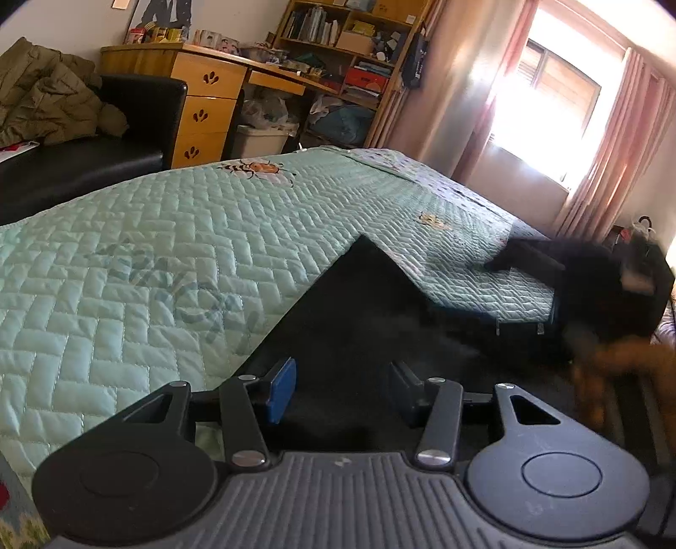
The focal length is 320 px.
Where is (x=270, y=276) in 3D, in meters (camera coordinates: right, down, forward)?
(-0.054, -0.009, 0.228)

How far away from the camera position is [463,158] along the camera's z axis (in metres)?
2.164

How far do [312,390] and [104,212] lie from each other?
0.219 m

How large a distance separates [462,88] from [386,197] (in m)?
2.058

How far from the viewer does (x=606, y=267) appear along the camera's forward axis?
14.1 cm

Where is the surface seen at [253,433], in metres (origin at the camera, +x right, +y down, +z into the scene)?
(-0.022, 0.035, 0.068)

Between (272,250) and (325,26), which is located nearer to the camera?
(272,250)

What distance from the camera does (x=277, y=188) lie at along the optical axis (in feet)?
1.263

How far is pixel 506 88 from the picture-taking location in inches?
71.73

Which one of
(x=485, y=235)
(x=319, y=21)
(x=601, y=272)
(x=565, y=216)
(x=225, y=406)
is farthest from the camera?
(x=565, y=216)

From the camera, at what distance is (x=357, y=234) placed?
37.3 centimetres

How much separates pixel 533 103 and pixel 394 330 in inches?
109.83

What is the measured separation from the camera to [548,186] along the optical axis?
2085mm

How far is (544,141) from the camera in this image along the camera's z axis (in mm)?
2024

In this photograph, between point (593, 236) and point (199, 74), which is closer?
point (199, 74)

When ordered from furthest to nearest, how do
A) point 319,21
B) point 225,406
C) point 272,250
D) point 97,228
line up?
point 319,21, point 272,250, point 97,228, point 225,406

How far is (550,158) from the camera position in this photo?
6.777ft

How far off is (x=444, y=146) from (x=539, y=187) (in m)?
0.877

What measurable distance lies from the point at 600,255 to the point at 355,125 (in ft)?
7.209

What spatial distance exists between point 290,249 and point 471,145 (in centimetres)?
235.1

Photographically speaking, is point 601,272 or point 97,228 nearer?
point 601,272

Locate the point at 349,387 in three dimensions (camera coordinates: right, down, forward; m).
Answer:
(0.003, 0.051, 0.158)

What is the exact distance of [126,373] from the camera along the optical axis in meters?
0.115
